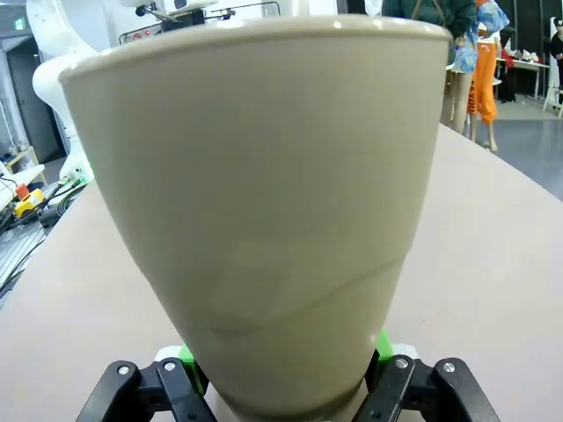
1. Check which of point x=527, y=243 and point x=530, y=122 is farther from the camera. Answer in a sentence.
Point x=530, y=122, it's more distant.
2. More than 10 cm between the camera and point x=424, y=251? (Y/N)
Y
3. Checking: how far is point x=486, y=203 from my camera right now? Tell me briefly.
Approximately 27.1 cm.
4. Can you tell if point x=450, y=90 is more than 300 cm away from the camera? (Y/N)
N
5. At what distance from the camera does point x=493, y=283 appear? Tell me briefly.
Approximately 19.0 cm.
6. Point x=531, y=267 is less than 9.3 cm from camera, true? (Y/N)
N
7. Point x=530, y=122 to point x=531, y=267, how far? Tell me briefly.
Best guess: 418.8 cm.
